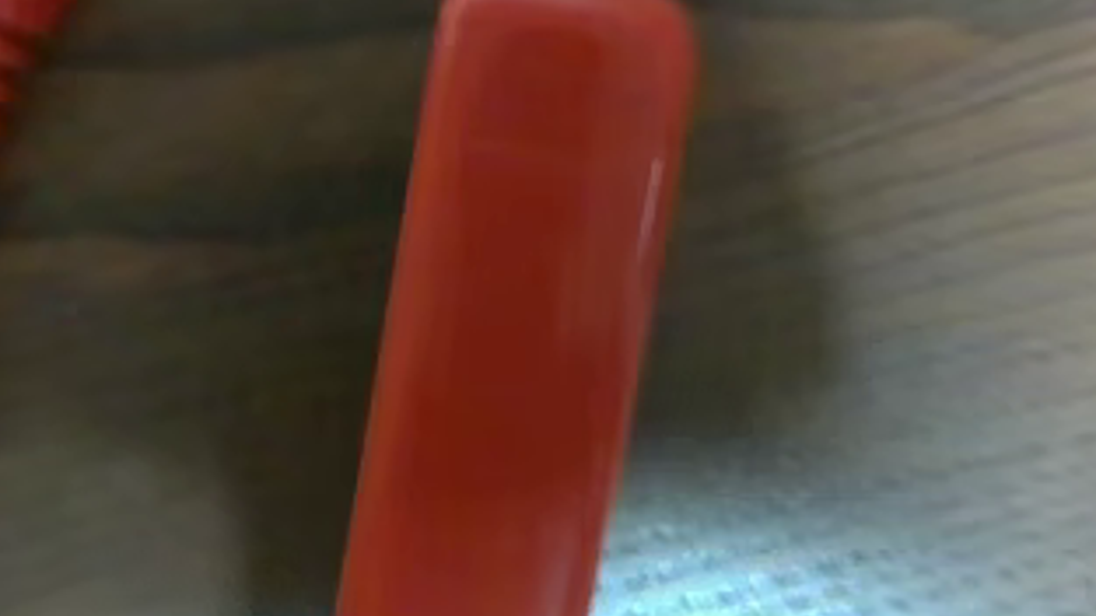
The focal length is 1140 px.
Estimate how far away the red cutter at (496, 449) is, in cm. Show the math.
Physical size ≈ 2.0 cm
Endpoints: (370, 427), (618, 471)
Apparent size = √((618 − 370)² + (471 − 427)²) = 252 px
Depth = focal length × physical size / apparent size = 1140 × 2.0 / 252 = 9.0 cm
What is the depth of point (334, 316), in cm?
12.5
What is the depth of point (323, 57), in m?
0.12
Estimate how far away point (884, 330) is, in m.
0.13
